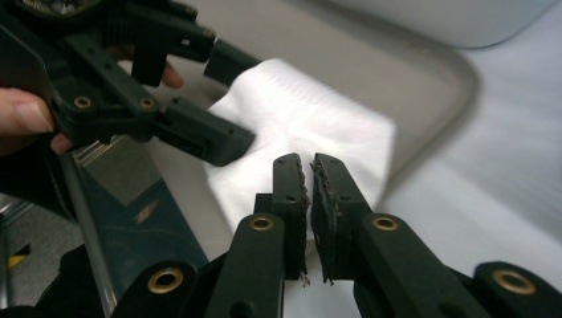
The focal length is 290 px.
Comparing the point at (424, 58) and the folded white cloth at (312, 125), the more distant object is the point at (424, 58).
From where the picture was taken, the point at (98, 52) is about 12.2 cm away.
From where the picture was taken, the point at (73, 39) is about 12.1 cm away.
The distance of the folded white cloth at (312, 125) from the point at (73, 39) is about 10.7 cm.
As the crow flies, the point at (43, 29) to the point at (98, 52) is 2.2 cm.
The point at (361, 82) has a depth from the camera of 17.8 cm.
